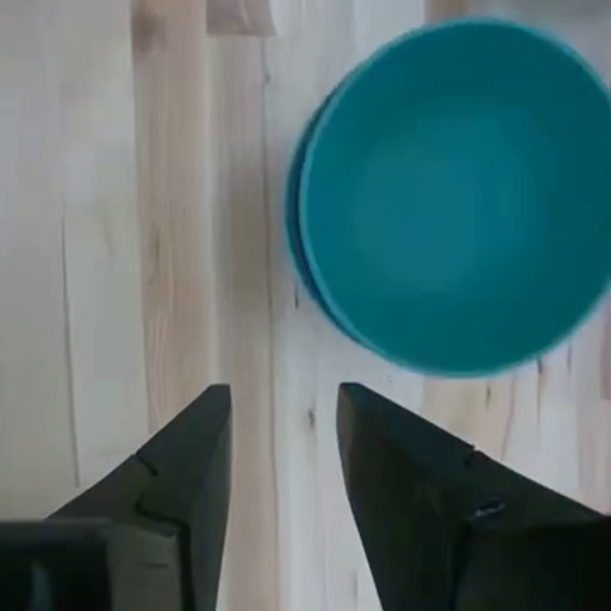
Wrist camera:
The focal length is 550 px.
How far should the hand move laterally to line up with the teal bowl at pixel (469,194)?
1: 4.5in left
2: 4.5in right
2
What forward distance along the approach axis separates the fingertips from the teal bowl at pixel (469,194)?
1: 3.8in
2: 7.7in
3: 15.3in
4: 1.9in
2
